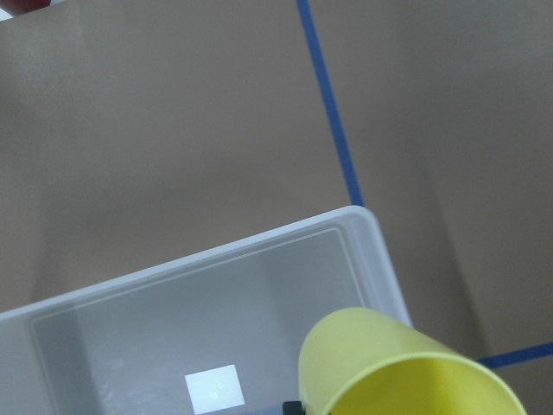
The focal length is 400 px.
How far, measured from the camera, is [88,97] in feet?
1.194

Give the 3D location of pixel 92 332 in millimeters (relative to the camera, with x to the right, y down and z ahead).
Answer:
(-164, 109, 358)

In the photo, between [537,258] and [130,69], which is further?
[130,69]

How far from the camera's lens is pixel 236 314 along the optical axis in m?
0.349

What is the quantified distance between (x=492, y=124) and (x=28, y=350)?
1.485 ft

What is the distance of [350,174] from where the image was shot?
34.5 centimetres

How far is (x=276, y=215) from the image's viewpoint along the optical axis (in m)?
0.349

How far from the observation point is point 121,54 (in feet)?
1.189

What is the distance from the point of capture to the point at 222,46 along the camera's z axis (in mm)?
356

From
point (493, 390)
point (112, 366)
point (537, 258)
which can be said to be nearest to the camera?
point (493, 390)

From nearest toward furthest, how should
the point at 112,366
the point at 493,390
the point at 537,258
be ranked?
the point at 493,390, the point at 537,258, the point at 112,366

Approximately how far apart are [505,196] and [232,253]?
0.770 ft

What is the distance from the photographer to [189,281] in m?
0.353

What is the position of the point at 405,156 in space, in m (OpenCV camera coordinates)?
(0.110, -0.045, 0.342)

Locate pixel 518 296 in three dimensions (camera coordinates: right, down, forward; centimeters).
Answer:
(20.0, 7.2, 33.3)

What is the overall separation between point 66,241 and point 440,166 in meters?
0.335

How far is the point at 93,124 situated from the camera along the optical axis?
36.3 centimetres

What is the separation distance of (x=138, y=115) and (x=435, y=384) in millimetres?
310

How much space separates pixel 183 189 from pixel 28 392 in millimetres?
231

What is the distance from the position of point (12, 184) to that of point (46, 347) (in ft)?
0.495

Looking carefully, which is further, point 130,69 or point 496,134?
point 130,69

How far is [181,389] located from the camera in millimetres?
351
